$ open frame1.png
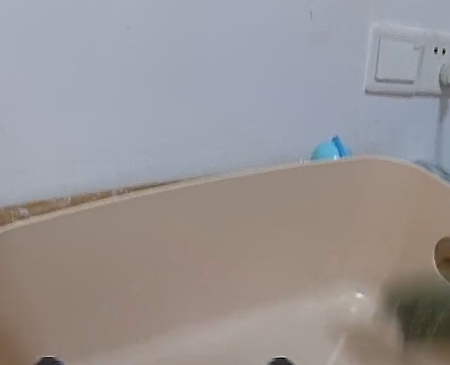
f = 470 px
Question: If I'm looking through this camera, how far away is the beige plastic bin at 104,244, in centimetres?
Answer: 24.2 cm

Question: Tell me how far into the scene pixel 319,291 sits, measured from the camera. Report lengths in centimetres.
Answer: 33.3 cm

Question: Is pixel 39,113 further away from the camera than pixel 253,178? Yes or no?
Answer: Yes

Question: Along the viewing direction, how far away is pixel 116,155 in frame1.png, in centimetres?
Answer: 47.1 cm

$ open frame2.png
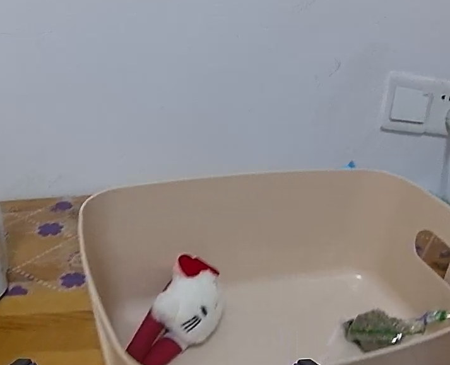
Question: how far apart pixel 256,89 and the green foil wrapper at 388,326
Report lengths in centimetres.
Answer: 34.2 cm

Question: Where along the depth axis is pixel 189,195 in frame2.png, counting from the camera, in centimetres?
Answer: 36.3 cm

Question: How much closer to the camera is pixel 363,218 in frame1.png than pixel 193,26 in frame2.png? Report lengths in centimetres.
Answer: 21.7 cm

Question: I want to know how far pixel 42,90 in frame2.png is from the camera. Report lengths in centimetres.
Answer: 51.2 cm

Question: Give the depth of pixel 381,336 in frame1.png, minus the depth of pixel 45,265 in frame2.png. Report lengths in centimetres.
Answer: -12.3 cm

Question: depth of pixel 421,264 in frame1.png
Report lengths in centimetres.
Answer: 30.5 cm

